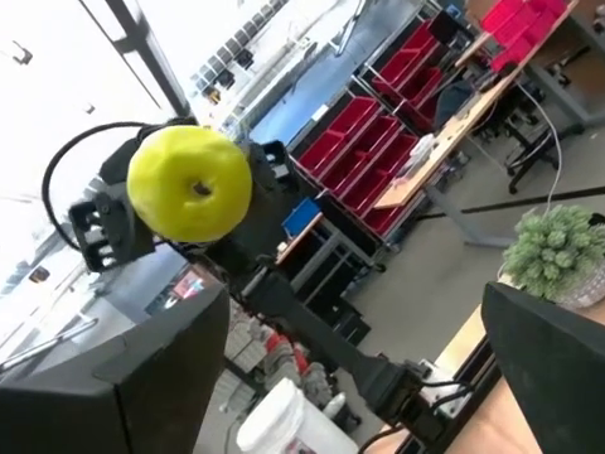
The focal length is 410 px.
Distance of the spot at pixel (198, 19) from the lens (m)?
3.69
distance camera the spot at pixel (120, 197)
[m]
0.31
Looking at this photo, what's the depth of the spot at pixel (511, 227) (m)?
2.77
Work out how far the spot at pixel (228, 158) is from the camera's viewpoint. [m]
0.24
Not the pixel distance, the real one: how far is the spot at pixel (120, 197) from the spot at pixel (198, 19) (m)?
3.93
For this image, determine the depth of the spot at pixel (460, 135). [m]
2.51
